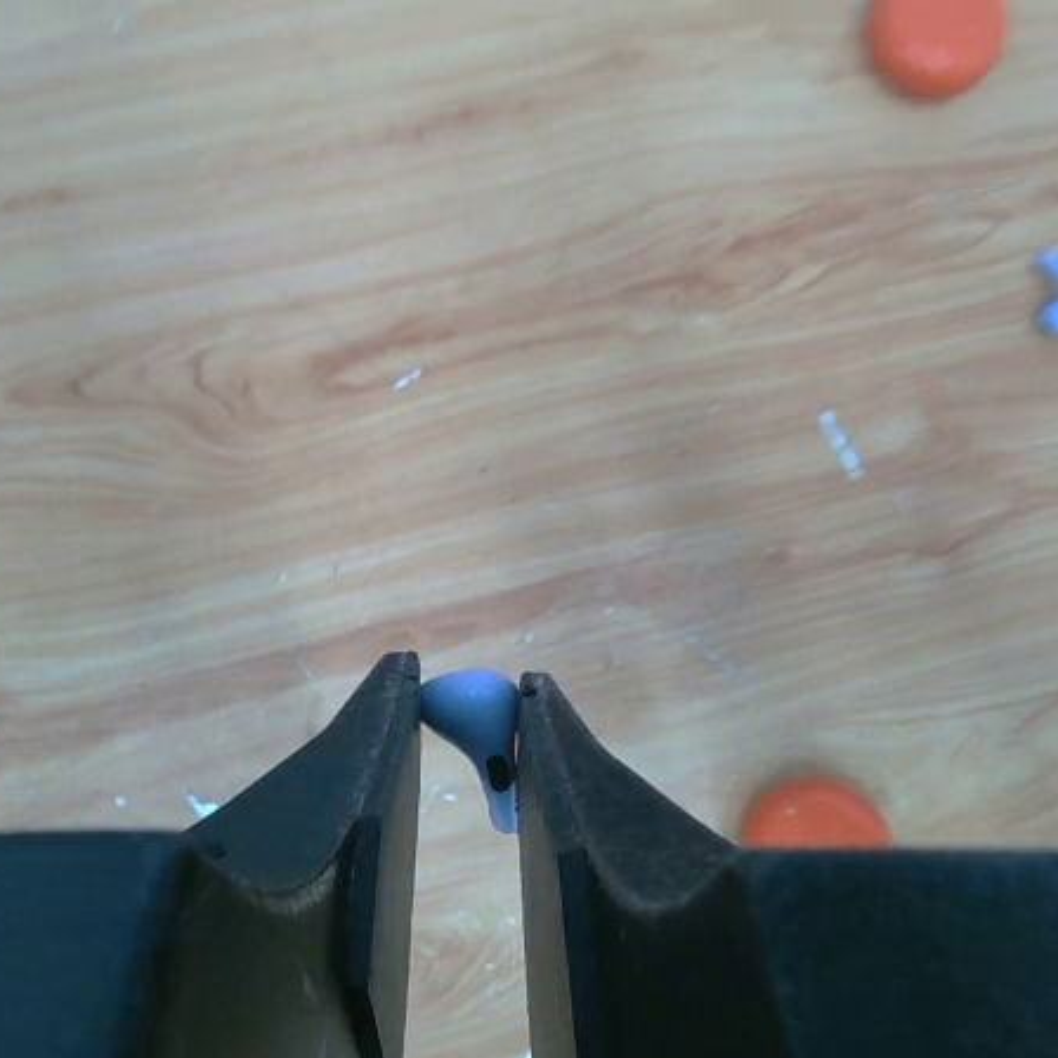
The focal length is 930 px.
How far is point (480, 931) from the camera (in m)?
0.304
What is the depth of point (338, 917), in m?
0.059
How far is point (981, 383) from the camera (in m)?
0.337
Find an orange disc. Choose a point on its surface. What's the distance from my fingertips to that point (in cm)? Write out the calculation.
Where the fingertips would meet: pixel (468, 690), depth ≈ 14.9 cm
Orange disc: pixel (806, 813), depth ≈ 29.7 cm
Ahead = object depth - fingertip depth = 29.7 - 14.9 = 14.8 cm
Right of the fingertips ≈ 10.9 cm
Down from the fingertips ≈ 5.9 cm
Straight-line distance = √(ahead² + right² + down²) = √(14.8² + 10.9² + 5.9²) = 19.3 cm
